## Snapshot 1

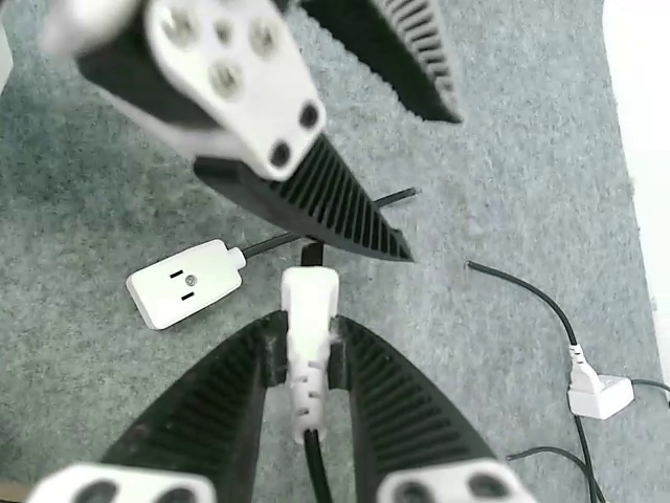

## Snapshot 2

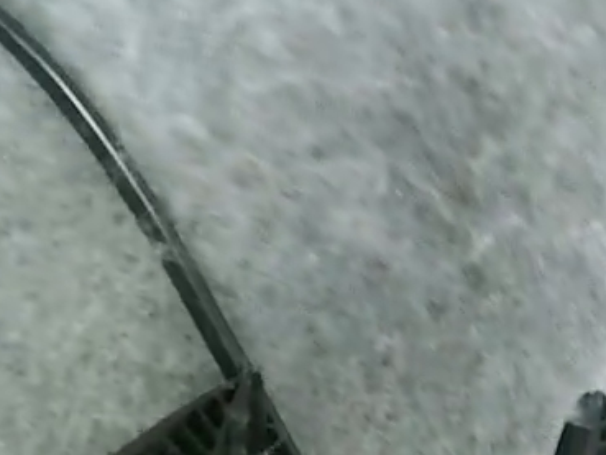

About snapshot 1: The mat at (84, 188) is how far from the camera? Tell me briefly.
0.230 meters from the camera.
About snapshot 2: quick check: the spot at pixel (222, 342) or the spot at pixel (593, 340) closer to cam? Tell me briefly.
The spot at pixel (222, 342).
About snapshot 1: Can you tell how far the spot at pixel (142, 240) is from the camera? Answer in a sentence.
I'd say 0.240 meters.
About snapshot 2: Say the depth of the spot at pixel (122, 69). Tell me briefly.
Around 0.125 meters.
